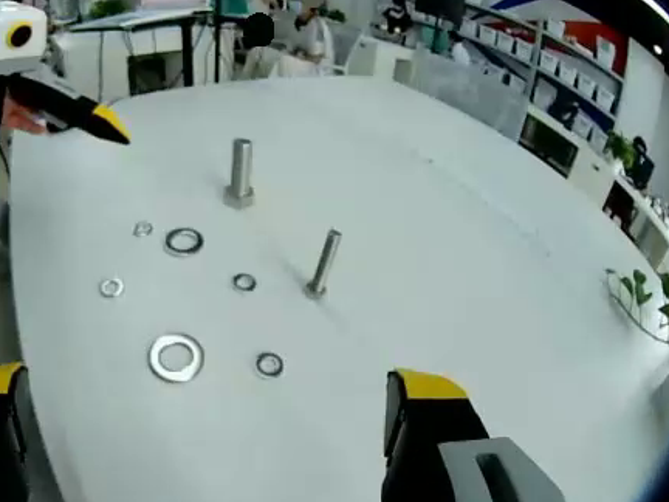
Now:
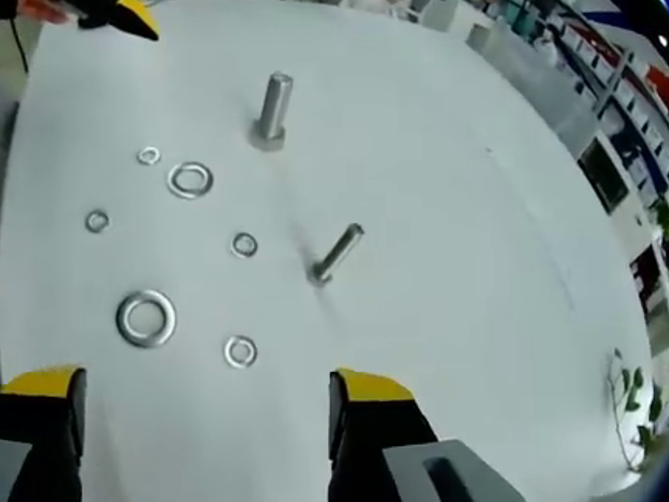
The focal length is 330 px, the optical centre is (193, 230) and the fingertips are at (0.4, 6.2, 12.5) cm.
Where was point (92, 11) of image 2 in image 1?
[70, 121]
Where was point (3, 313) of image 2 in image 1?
[36, 379]
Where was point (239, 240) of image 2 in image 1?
[238, 280]
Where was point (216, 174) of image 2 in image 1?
[203, 233]
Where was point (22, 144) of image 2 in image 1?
[21, 236]
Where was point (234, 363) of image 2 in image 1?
[265, 376]
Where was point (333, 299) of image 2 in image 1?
[332, 305]
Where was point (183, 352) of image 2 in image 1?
[216, 377]
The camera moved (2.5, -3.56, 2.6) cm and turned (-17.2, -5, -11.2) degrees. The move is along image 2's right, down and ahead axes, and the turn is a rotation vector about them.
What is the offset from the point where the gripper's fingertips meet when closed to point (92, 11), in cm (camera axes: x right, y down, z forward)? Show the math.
Same point in image 1: (70, 121)
Lens distortion: too large to triangulate
Depth ≈ 21.0 cm
Right of the camera ≈ -8.0 cm
Down from the camera ≈ -17.3 cm
From the fingertips = (right, down, depth) - fingertips = (-8.0, -17.3, 21.0) - (0.4, 6.2, 12.5) = (-8.4, -23.5, 8.5) cm
Would closing now pinch that exact spot? no
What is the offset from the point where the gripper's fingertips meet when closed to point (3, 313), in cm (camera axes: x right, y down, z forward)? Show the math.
Same point in image 1: (36, 379)
Lens distortion: too large to triangulate
Depth ≈ 18.7 cm
Right of the camera ≈ -12.5 cm
Down from the camera ≈ 5.5 cm
From the fingertips = (right, down, depth) - fingertips = (-12.5, 5.5, 18.7) - (0.4, 6.2, 12.5) = (-12.9, -0.7, 6.2) cm
Would closing now pinch that exact spot? no
